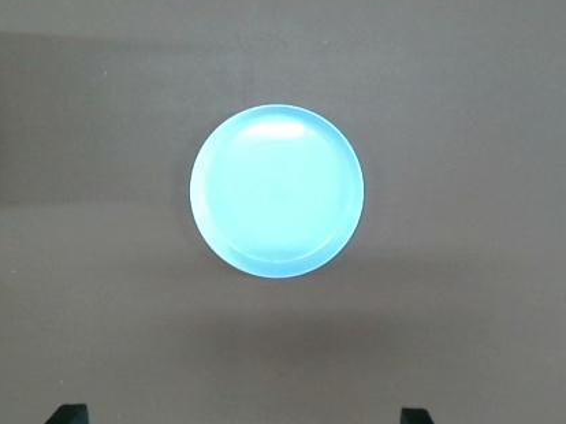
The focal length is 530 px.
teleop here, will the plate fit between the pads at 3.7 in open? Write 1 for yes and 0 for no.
0
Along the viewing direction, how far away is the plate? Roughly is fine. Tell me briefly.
Maybe 23 in.
